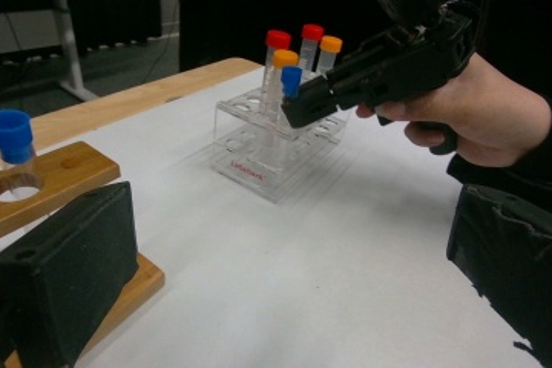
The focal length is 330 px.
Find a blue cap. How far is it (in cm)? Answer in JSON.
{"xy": [6, 123], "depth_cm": 14.1}
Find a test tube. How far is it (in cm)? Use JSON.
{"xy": [331, 42], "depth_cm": 34.4}
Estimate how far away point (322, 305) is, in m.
0.23
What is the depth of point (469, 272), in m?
0.08
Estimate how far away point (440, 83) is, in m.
0.22
